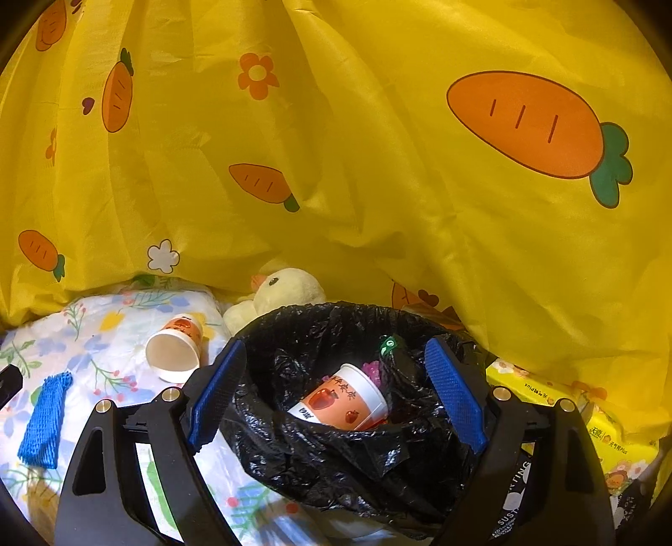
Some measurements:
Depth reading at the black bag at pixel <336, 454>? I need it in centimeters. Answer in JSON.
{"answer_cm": 12.7}
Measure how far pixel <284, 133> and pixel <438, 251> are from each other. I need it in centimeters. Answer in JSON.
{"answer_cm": 29.5}
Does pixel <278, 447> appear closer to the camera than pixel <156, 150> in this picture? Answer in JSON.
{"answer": true}
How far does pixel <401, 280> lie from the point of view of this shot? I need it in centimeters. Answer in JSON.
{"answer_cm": 42.1}
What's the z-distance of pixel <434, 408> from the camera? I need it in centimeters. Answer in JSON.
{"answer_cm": 14.8}
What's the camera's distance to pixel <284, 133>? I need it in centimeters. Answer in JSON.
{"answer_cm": 36.7}
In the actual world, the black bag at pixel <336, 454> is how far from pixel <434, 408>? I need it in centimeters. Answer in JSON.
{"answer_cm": 7.1}
